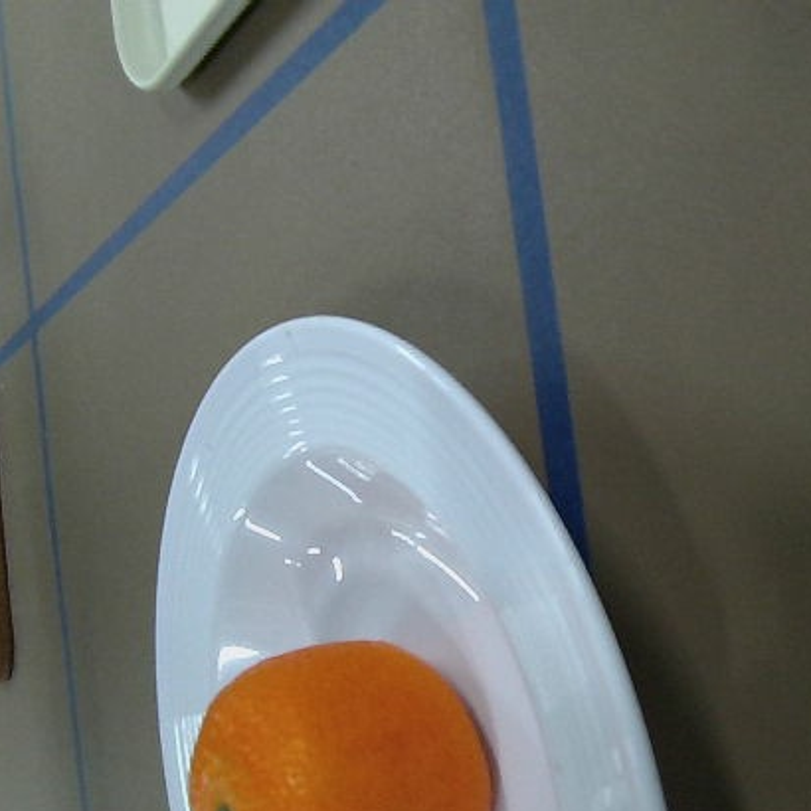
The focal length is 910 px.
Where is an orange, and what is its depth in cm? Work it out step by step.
Position in the image: (339, 782)
Edges: (190, 795), (491, 795)
Apparent size = 491 - 190 = 301 px
Real size ~ 6.5 cm
Depth = focal length * real size / apparent size = 910 * 6.5 / 301 = 19.7 cm
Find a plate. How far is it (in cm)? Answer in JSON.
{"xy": [353, 503], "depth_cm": 22.7}
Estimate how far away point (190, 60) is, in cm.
30.6
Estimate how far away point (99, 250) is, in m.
0.418
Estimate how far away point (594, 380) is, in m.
0.192
